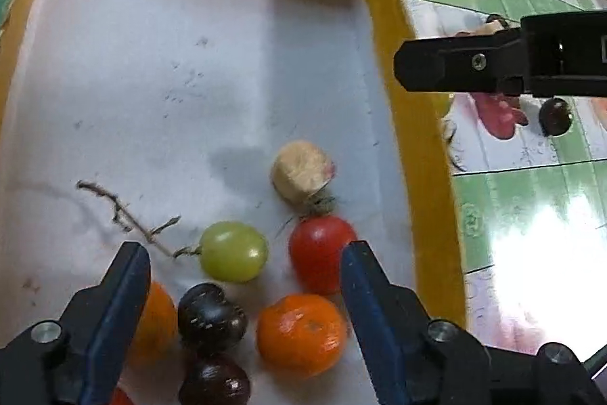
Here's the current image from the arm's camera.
Prompt: Based on the image, is the pale fruit slice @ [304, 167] more than 0.5 in across? Format: JSON
Response: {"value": true}

Prompt: Is the green tomato @ [232, 247] narrower than 0.43 in or not? Format: JSON
Response: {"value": false}

Prompt: If the robot picked up the dark red round fruit @ [315, 247] and carried it over to the pale fruit slice, would it move up or down in the image? Format: JSON
Response: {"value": "up"}

Prompt: Moving the green tomato @ [232, 247] toward the pale fruit slice: up or down, as seen in the picture? Format: JSON
Response: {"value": "up"}

